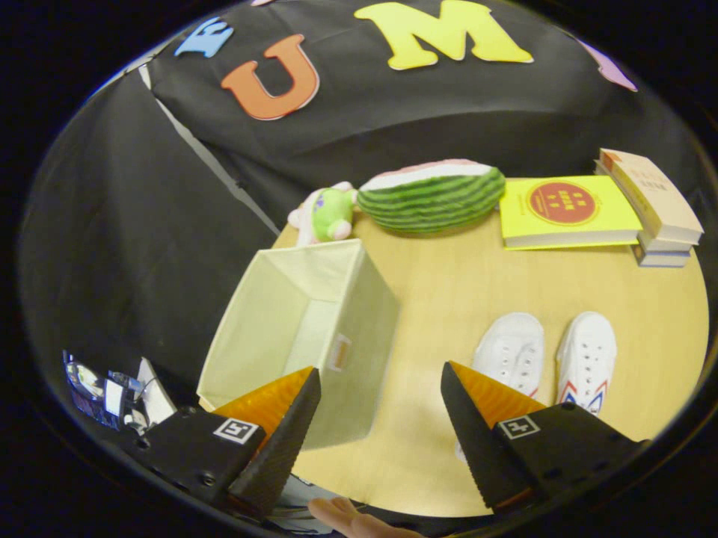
Input: Can you tell how much farther the camera is from the cream fabric storage box at (312, 336) than from the round wooden table at (461, 298) (mm)? Digits only.
Output: 57
Input: how far the cream fabric storage box at (312, 336) from the round wooden table at (461, 298)
Give it in mm. Digits only.
Output: 263
Input: Depth to the spot at pixel (496, 111), please. Give it in mm. Digits only.
Output: 379
Input: How far apart are the spot at pixel (358, 131) and the spot at pixel (304, 349) in real space, point to point (mm)? Digits only.
Output: 617
Input: which of the spot at pixel (304, 349) and the spot at pixel (477, 140) does the camera see from farther away
Output: spot at pixel (477, 140)
Input: Depth to the spot at pixel (388, 159), please. Give it in mm. Digits only.
Output: 611
Input: Straight-line distance, the spot at pixel (311, 319) to the spot at pixel (197, 150) (mm)? Digits only.
Output: 876
Input: For this image, determine the depth of the spot at pixel (358, 131). Give it in mm. Digits only.
Output: 555
